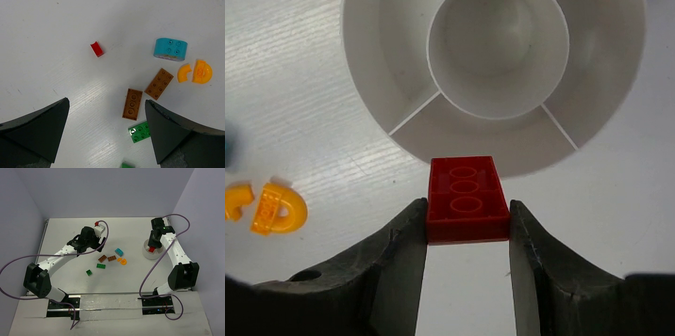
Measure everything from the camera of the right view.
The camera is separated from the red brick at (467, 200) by 151 mm.
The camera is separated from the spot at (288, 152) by 314 mm.
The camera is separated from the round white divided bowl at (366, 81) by 198 mm.
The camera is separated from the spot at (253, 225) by 335 mm.
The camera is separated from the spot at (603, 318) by 40 mm.
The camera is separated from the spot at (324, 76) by 286 mm.
